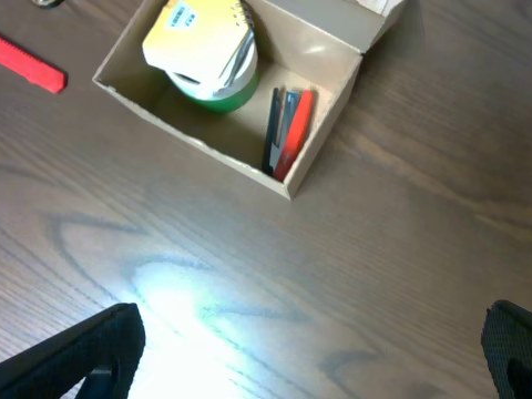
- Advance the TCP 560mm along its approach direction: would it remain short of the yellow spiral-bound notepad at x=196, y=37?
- no
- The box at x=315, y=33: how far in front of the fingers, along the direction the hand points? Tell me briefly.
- Something like 280mm.
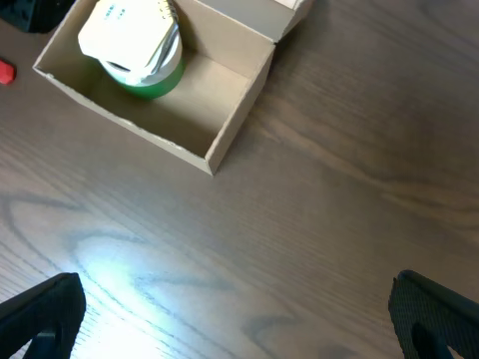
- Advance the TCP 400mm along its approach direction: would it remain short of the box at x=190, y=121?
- no
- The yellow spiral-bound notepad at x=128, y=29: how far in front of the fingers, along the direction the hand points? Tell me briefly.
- Something like 268mm.
